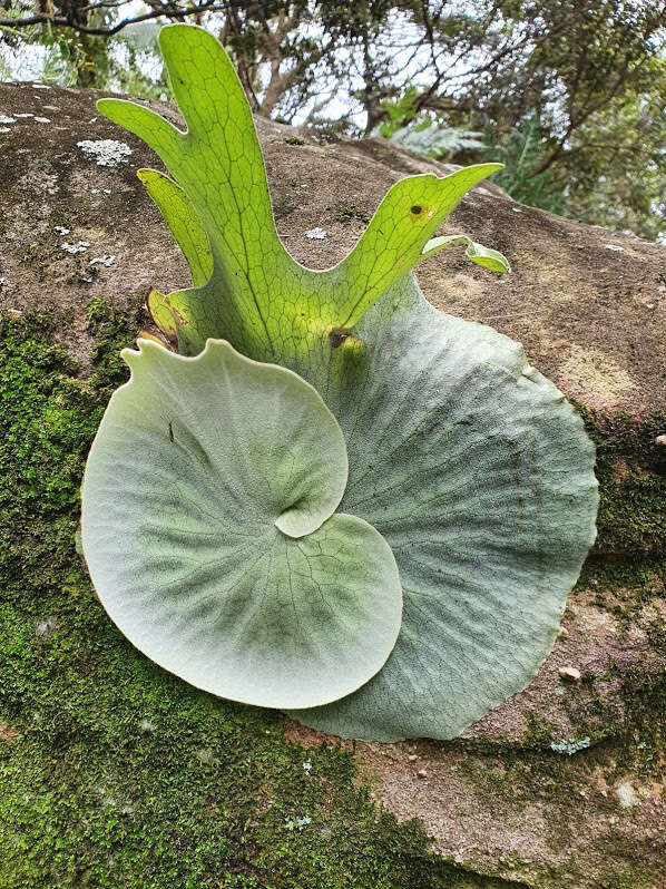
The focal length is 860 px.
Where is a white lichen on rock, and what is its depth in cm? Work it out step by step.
Position in the image: (106, 152)
Endpoints: (77, 145), (128, 155)
Apparent size = √((128 - 77)² + (155 - 145)²) = 52 px
True size ≈ 3.5 cm
Depth = focal length · true size / apparent size = 860 · 3.5 / 52 = 57.9 cm
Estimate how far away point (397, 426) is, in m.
0.376
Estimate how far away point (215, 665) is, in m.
0.347
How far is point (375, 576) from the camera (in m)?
0.353
